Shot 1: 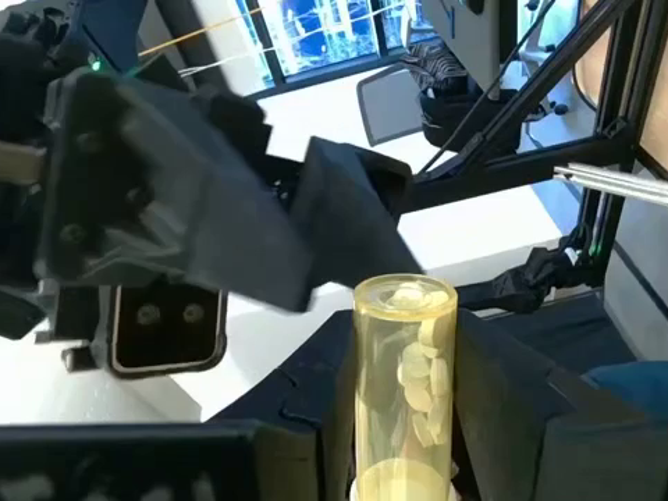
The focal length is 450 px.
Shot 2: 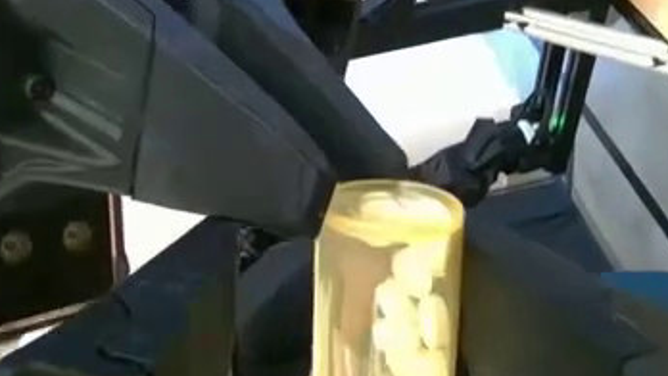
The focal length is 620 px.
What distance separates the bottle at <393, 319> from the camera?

The estimated depth of the bottle at <393, 319> from the camera is 0.1m.

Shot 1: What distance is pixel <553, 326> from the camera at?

The camera is separated from pixel <553, 326> by 2.5m.

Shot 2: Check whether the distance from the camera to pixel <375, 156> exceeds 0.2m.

no

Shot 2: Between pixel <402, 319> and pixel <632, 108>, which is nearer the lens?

Depth-wise, of pixel <632, 108> and pixel <402, 319>, the nearer is pixel <402, 319>.

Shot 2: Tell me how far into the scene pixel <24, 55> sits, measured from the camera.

The distance between the lens and pixel <24, 55> is 0.1m.

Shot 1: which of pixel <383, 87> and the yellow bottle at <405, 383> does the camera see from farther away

Of the pair pixel <383, 87> and the yellow bottle at <405, 383>, the one farther out is pixel <383, 87>.

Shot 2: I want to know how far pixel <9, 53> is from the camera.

The estimated depth of pixel <9, 53> from the camera is 0.1m.

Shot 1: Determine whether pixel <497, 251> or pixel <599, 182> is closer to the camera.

Between pixel <599, 182> and pixel <497, 251>, the nearer to the camera turns out to be pixel <599, 182>.

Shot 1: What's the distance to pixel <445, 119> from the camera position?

The range from the camera to pixel <445, 119> is 2.2m.

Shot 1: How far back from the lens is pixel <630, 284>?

Pixel <630, 284> lies at roughly 2.2m from the camera.

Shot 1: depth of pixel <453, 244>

The camera is separated from pixel <453, 244> by 2.9m.

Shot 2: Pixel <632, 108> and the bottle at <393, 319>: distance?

The actual distance between pixel <632, 108> and the bottle at <393, 319> is close to 2.3m.

